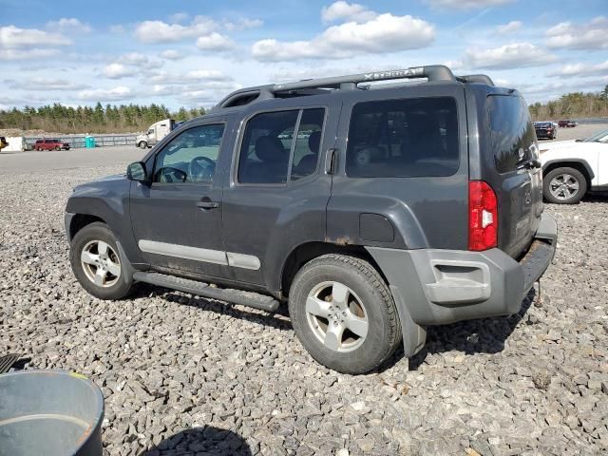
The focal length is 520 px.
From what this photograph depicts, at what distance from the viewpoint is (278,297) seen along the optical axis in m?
4.08

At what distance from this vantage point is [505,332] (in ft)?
14.1

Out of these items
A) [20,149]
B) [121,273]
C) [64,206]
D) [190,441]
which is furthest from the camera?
[20,149]

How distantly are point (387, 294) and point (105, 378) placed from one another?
211 centimetres

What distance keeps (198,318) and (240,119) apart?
1.88 m

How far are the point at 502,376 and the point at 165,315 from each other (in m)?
3.00

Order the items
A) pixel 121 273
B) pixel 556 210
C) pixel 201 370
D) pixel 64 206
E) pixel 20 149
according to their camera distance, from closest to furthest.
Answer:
pixel 201 370, pixel 121 273, pixel 556 210, pixel 64 206, pixel 20 149

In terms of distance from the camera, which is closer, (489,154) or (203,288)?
(489,154)

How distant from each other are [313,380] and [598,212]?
299 inches

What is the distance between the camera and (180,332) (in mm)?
4555

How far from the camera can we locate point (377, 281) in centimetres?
347

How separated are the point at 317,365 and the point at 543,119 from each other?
75692mm

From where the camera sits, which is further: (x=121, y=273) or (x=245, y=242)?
(x=121, y=273)

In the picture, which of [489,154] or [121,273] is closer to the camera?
[489,154]

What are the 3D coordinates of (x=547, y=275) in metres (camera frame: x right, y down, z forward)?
(2.69, 0.52, 5.73)

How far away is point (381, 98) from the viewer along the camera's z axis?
358 centimetres

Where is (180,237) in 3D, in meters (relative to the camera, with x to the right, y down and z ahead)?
(-1.09, 0.09, 4.55)

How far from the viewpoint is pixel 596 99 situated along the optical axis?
2798 inches

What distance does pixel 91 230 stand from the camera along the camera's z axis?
5.23 m

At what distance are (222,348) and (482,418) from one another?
204cm

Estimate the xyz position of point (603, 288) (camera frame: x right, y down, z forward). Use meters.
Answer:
(3.03, 0.61, 5.24)

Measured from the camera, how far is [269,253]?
12.9 ft

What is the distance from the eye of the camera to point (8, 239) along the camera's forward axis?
8148 millimetres
